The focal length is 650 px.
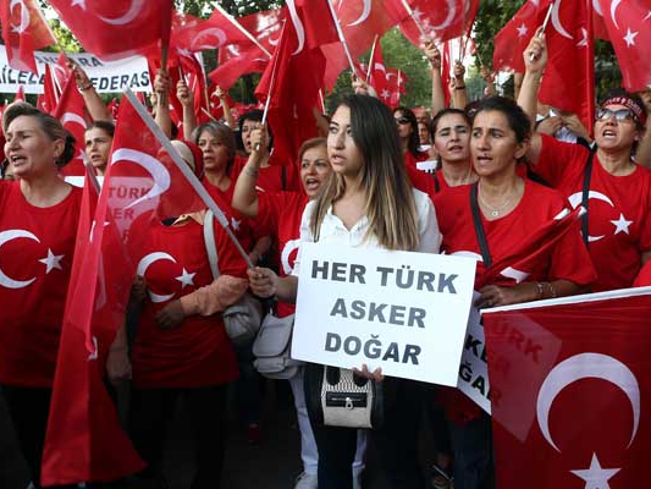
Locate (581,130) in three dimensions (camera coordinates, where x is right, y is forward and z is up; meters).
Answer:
(1.92, 4.82, 0.85)

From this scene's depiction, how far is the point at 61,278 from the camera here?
3.19 meters

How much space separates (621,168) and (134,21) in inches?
121

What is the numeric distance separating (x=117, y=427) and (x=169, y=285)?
0.79 m

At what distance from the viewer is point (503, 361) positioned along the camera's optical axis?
2.33 meters

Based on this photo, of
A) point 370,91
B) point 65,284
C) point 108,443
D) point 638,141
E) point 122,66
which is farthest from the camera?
point 122,66

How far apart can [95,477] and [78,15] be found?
2870 millimetres

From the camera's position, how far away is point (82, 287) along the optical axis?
8.45ft

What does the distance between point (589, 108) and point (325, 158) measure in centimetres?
185

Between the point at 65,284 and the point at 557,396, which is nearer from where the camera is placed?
the point at 557,396

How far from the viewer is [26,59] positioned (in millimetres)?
5920

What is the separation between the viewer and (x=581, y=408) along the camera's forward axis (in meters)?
2.35

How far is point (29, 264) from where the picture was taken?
312cm

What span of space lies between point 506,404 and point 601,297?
0.51 m

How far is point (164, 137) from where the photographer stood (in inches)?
102

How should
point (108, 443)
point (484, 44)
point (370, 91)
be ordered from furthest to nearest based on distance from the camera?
point (484, 44) → point (370, 91) → point (108, 443)

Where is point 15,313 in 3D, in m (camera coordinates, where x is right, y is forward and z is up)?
(-1.48, 3.14, -0.33)

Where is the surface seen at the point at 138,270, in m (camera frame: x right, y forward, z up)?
(-0.94, 3.30, -0.13)

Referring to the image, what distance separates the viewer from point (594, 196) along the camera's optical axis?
11.3 feet

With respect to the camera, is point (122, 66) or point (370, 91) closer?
point (370, 91)

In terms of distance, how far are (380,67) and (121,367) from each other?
21.6ft

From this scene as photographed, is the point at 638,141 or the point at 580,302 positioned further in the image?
the point at 638,141

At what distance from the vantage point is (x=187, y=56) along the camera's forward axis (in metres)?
7.75
